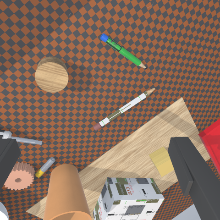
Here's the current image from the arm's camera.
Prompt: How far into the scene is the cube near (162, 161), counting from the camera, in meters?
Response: 0.37 meters

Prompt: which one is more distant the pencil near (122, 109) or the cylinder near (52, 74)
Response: the pencil

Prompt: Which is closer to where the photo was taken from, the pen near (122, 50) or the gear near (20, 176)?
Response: the pen

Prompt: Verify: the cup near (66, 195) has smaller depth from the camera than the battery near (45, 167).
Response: yes

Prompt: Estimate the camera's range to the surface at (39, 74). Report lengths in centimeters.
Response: 23 centimeters

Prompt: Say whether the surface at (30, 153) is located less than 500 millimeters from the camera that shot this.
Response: yes

